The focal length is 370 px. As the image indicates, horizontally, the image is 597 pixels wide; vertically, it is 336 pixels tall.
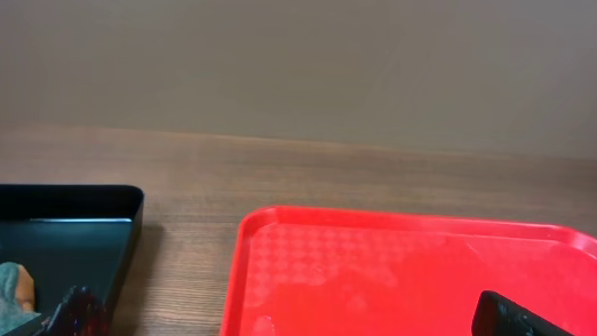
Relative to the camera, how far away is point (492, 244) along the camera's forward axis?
16.38 inches

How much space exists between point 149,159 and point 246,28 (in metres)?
0.23

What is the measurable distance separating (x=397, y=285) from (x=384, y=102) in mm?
338

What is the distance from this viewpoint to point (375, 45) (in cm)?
56.0

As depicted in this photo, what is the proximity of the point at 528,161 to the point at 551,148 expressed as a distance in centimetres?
6.2

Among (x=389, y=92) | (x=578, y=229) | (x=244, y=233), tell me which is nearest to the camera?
(x=244, y=233)

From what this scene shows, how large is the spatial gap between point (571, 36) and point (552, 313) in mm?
446

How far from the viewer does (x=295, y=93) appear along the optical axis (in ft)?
1.92

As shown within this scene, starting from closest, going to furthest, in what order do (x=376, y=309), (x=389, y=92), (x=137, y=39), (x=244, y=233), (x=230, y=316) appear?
(x=230, y=316)
(x=376, y=309)
(x=244, y=233)
(x=137, y=39)
(x=389, y=92)

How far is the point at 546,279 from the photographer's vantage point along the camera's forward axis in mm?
371

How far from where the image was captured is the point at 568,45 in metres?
0.58

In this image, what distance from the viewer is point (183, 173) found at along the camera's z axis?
490 millimetres

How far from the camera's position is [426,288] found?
1.127ft

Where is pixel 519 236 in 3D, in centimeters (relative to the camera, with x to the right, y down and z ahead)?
(25.6, 7.9, 43.0)

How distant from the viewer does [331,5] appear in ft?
1.74

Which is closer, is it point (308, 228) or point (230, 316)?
point (230, 316)

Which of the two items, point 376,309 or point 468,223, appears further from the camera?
point 468,223

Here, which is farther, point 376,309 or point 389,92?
point 389,92

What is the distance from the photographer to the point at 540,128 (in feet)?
2.10

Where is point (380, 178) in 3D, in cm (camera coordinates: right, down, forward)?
(11.6, 1.6, 53.1)

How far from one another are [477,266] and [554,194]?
256mm

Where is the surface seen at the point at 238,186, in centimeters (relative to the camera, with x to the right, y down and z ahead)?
(-7.7, 2.5, 47.4)

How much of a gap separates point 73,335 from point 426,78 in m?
0.59
